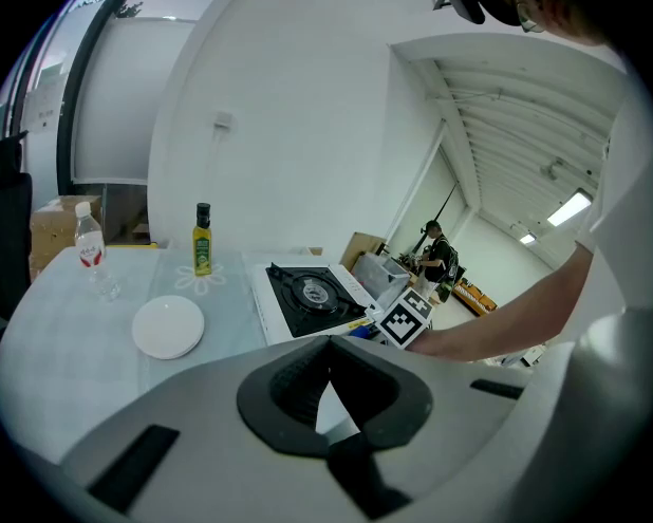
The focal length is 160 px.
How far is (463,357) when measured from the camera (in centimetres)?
18.5

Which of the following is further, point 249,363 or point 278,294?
point 278,294

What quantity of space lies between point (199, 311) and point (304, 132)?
1113 mm

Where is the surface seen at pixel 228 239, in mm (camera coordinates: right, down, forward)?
(-702, -158, 1036)

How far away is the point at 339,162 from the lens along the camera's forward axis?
110.4cm

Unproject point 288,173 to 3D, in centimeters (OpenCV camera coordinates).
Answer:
(-25.6, -59.6, 98.4)

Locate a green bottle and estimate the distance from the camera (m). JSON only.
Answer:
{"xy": [202, 240], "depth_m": 0.351}

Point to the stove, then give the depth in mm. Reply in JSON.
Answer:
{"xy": [308, 292], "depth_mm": 406}

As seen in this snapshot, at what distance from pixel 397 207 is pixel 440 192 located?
157.7 cm

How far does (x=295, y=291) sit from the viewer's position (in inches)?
15.06

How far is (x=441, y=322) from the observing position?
2.579m

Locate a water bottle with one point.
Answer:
(89, 236)

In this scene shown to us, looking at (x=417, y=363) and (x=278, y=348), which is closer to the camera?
(x=417, y=363)

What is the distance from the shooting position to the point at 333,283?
0.475 meters

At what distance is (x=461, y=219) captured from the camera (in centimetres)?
385.9

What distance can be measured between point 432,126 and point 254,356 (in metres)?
2.384

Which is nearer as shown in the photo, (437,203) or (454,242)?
(437,203)

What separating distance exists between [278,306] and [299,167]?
1.001 metres

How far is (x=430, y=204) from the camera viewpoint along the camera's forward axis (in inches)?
100.78

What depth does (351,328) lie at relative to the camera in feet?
1.159
